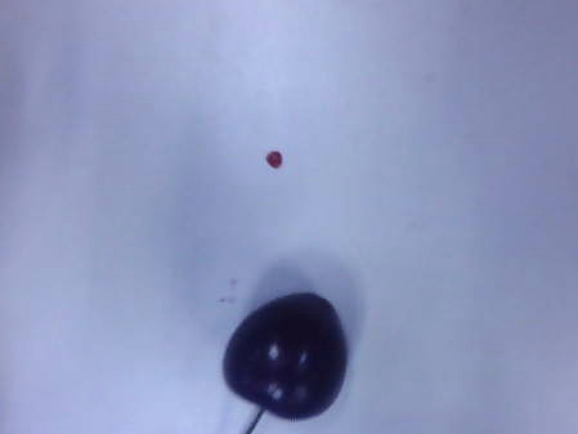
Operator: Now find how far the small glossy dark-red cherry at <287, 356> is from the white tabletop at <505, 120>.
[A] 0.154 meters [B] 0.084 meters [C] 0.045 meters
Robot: B
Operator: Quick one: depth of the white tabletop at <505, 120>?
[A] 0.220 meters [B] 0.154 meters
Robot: B
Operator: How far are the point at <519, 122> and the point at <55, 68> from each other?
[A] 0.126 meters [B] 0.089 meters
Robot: A
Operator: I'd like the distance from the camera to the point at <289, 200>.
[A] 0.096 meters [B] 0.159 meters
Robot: B
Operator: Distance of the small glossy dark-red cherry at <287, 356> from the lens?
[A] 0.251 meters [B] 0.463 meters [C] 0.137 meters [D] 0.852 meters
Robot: C
